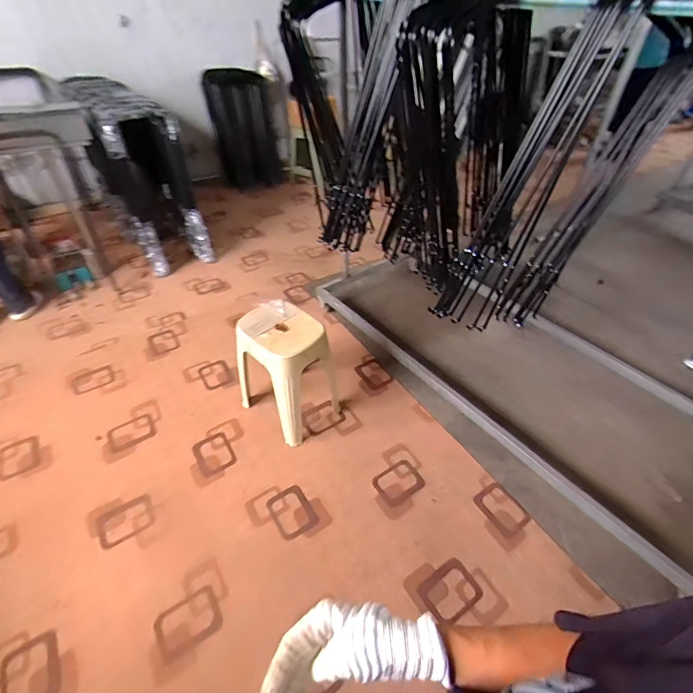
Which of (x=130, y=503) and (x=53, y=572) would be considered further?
(x=130, y=503)

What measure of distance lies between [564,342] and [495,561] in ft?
3.930

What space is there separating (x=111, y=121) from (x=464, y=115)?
6.231ft

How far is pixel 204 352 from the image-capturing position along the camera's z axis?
6.990 ft

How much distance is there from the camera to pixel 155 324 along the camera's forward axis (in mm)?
2323

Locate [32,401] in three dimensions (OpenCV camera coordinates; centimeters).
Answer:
(-147.3, 25.9, 184.2)

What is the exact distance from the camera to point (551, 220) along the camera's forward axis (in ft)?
6.053

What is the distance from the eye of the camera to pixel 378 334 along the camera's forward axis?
2057mm

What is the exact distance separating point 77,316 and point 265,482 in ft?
5.342

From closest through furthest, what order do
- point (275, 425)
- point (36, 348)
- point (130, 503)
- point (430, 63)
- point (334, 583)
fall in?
point (430, 63)
point (334, 583)
point (130, 503)
point (275, 425)
point (36, 348)

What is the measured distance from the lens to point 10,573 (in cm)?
131.0

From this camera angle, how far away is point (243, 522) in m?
1.398

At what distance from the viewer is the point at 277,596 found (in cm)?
126.8

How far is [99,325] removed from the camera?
224.4 cm

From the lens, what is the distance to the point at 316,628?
34.1 centimetres

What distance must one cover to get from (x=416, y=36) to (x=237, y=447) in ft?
5.056

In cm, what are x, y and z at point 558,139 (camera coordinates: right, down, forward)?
(56.2, -55.0, 104.3)

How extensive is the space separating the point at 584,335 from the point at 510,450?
113.0 centimetres

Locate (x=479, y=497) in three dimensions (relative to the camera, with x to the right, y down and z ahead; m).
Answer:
(0.510, 0.578, 1.505)

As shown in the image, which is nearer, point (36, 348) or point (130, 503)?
point (130, 503)

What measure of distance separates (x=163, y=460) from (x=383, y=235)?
145.8 cm

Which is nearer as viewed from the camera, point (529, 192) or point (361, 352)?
point (529, 192)

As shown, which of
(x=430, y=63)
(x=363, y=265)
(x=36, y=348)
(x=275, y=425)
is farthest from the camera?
(x=363, y=265)
